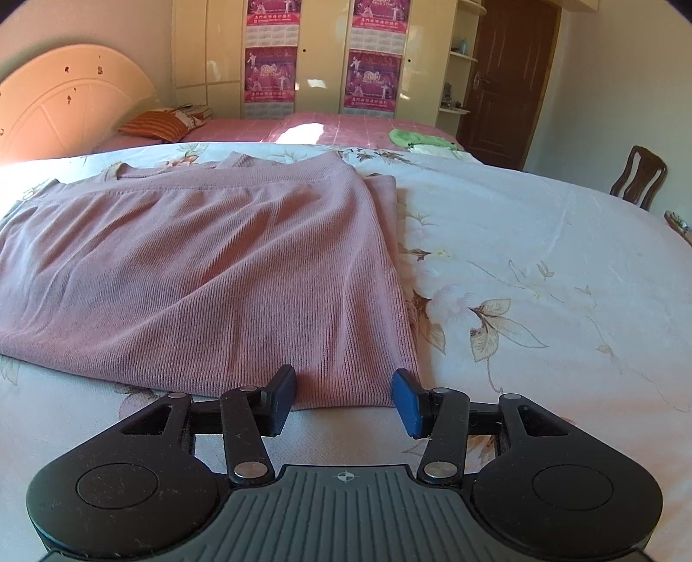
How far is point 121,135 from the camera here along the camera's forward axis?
1.232 meters

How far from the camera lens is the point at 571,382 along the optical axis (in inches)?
6.18

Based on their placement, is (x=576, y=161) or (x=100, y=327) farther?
(x=576, y=161)

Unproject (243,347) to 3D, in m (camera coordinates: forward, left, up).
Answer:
(0.160, 0.054, -0.025)

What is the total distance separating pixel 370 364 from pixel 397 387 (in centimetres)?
3.0

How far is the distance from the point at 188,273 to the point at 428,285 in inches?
6.21

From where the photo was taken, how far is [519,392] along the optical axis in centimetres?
15.2

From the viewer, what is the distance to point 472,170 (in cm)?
38.7

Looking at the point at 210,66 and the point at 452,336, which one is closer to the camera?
the point at 452,336

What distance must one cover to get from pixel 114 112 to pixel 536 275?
2.027 meters

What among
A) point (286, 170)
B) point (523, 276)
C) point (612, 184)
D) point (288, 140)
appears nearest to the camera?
point (523, 276)

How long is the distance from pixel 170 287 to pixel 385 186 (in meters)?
0.213

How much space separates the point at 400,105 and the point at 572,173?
1639 mm

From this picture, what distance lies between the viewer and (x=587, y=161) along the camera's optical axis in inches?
77.13

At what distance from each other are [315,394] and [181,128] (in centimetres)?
181.1

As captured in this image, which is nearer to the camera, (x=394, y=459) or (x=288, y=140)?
(x=394, y=459)

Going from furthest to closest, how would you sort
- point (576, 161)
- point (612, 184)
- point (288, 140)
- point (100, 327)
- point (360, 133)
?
point (576, 161)
point (612, 184)
point (360, 133)
point (288, 140)
point (100, 327)

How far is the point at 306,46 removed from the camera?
1.735m

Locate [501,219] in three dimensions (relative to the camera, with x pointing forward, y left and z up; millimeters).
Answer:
(293, -157, 80)

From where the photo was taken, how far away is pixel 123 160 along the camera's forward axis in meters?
0.361

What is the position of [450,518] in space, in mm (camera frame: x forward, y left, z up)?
(42, -17, -36)

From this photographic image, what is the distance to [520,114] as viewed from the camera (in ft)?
7.918

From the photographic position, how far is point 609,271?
250 mm
